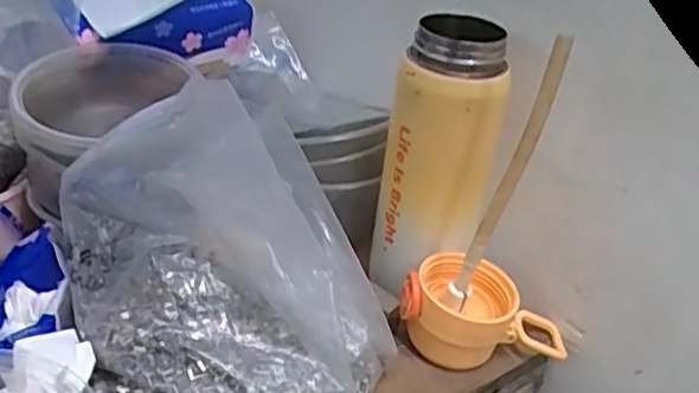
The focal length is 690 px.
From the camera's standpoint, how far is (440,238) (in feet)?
1.53

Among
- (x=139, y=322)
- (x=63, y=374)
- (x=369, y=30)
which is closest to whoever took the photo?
(x=63, y=374)

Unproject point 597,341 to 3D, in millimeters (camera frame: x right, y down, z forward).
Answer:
(166, 97, 462)

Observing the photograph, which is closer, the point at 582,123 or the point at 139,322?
the point at 139,322

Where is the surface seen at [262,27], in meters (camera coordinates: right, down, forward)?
(-0.077, -0.149, 0.613)

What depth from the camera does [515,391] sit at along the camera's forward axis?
472 mm

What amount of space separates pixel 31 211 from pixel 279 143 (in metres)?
0.17

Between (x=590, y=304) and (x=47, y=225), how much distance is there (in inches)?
13.79

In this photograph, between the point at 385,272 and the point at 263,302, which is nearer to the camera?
the point at 263,302

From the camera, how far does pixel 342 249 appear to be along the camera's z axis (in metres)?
0.43

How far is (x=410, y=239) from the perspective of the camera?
1.537 feet

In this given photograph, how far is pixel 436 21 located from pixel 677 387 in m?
0.28

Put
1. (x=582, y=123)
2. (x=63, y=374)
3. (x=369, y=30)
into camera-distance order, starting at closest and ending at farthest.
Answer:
1. (x=63, y=374)
2. (x=582, y=123)
3. (x=369, y=30)

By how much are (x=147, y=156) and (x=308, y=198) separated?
114 millimetres

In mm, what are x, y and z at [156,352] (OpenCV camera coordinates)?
(-100, 81, 358)

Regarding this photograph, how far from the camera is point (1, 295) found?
401 mm

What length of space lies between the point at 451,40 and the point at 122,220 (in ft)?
0.71

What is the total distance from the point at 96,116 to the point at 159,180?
156 millimetres

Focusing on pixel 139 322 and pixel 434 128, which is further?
pixel 434 128

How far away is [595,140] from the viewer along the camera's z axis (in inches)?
16.30

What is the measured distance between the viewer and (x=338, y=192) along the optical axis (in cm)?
51.5

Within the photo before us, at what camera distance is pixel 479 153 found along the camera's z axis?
435mm

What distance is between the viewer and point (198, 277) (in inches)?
14.66
